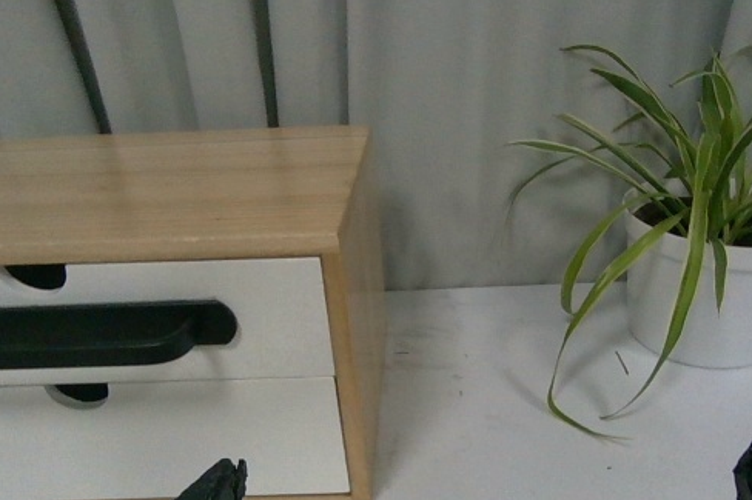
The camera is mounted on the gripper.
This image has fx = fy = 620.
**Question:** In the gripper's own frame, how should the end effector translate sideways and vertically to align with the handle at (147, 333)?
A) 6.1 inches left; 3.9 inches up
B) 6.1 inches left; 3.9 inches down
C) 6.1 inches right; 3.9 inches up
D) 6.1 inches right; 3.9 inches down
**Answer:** B

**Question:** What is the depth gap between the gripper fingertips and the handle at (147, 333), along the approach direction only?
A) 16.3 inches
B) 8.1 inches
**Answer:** B

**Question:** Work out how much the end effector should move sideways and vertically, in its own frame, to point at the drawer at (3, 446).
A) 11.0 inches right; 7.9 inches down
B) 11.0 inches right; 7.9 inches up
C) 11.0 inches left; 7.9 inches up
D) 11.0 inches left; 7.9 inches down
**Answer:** D

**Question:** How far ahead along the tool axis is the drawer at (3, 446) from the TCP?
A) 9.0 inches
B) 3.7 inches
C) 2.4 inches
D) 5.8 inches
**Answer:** A

